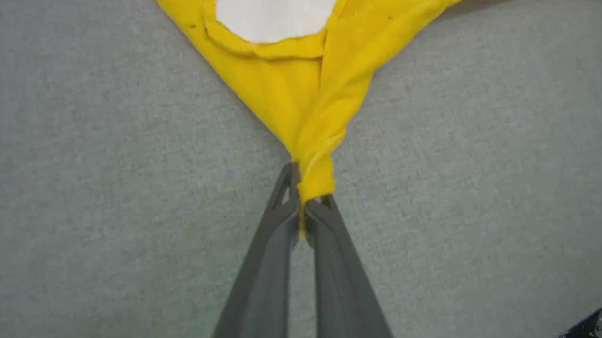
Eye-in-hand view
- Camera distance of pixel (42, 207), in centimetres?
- Roughly 11.3cm.
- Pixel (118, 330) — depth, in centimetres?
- About 11.1cm.
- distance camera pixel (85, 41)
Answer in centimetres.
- 13.0cm or so.
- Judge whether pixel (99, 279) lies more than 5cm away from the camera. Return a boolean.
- True
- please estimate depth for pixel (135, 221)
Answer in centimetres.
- It's 11.8cm away.
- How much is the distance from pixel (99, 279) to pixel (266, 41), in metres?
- Around 0.140m.
